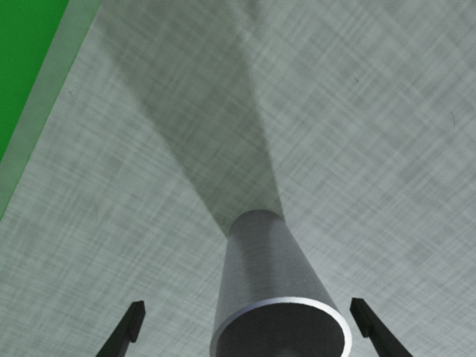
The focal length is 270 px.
[request] Horizontal alignment with the cup at column 270, row 279 requires moving which way, left or right?
[A] left [B] right
[reply] [B] right
[request] In end-effector terms, how much left/right and up/down until the tool tip points at point column 402, row 120?
[A] 0.113 metres left, 0.077 metres down [B] 0.113 metres left, 0.077 metres up [C] 0.113 metres right, 0.077 metres up [D] 0.113 metres right, 0.077 metres down
[reply] [C] 0.113 metres right, 0.077 metres up
[request] Must the jaws be moved left so they line up with point column 220, row 27?
[A] No [B] Yes
[reply] [B] Yes
[request] How far ahead along the tool axis is point column 220, row 27 from the TCP?
[A] 0.084 metres [B] 0.150 metres
[reply] [A] 0.084 metres
